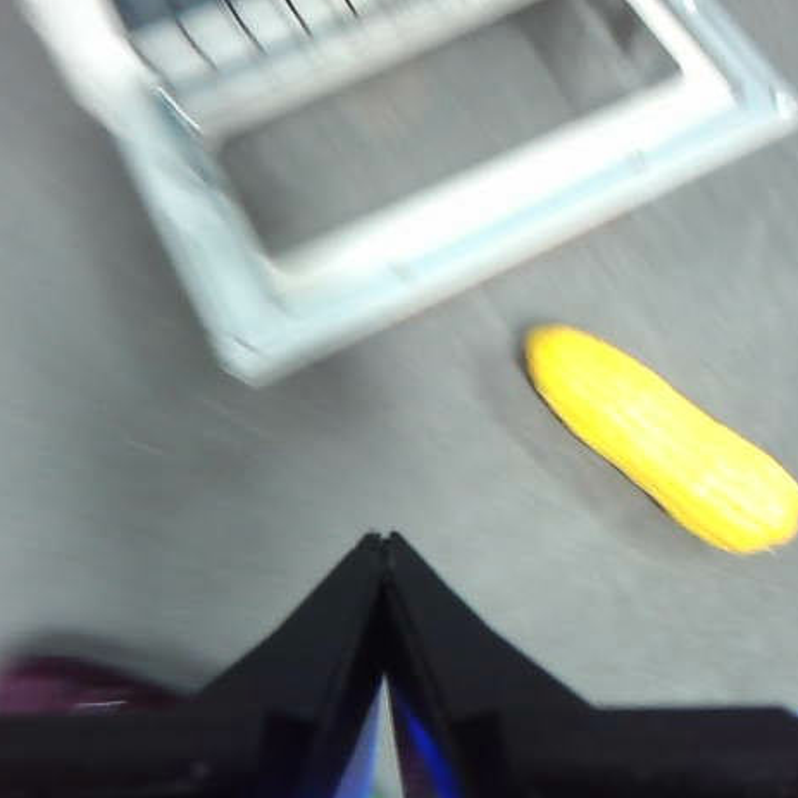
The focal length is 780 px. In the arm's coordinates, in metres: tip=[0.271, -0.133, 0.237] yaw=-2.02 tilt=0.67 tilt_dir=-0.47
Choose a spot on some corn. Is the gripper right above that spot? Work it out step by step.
Corn: at (662, 438)
Going straight down, the gripper lands at: (376, 629)
Gap right in the image ≈ 0.119 m
Gap up in the image ≈ 0.075 m
Image right, in the arm's axes = (cos(yaw), sin(yaw)) = (cos(-2.02), sin(-2.02)) = (-0.434, -0.901)
Image up, in the arm's axes = (-sin(yaw), cos(yaw)) = (0.901, -0.434)
Move = gap right · image right + gap up · image up = 0.119 · (-0.434, -0.901) + 0.075 · (0.901, -0.434) = (0.016, -0.140) m
New position = tip + move = (0.271, -0.133) + (0.016, -0.140) = (0.287, -0.273) m
Length of the move = √(0.016² + (-0.140)²) = 0.141 m
Lined up (within 0.02 m)? 0.141 ≥ 0.02, so no
